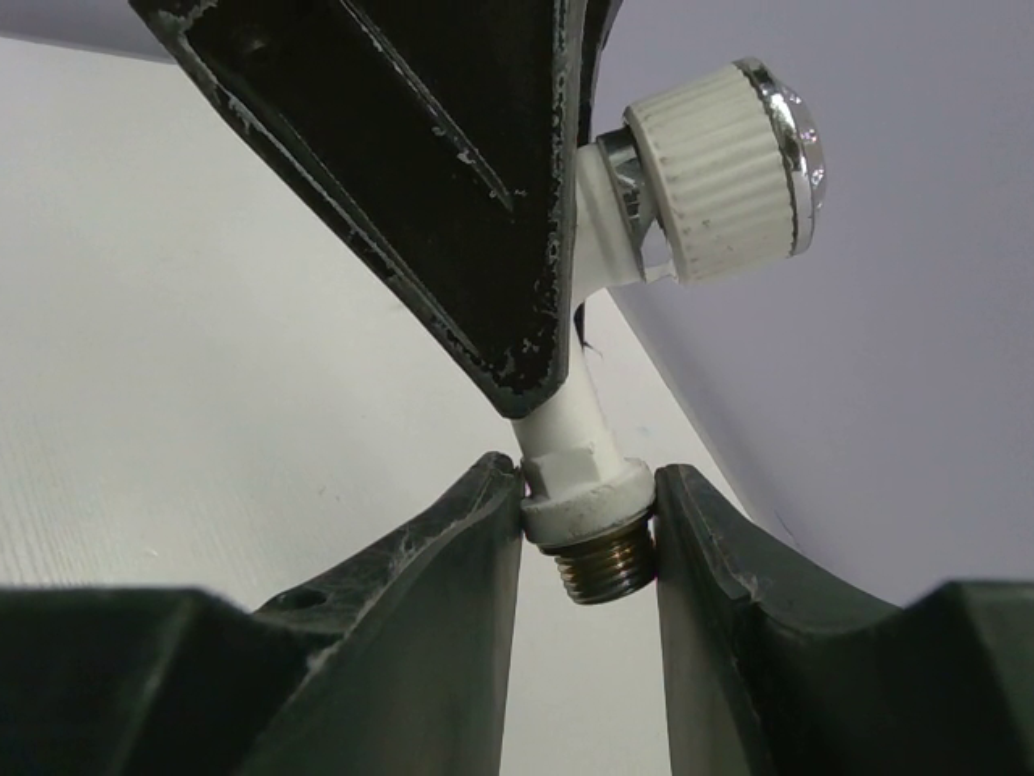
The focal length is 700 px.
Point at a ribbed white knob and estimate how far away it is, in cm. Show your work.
Position in the image: (732, 160)
Edge pixels: (705, 77), (764, 262)
Size in the image = sqrt((764 - 705)^2 + (262 - 77)^2) = 194 px
Real size ≈ 3.4 cm
Distance from the camera = focal length * real size / size in the image = 700 * 3.4 / 194 = 12.3 cm
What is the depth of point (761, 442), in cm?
74.9
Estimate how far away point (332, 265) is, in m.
0.568
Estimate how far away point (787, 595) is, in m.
0.075
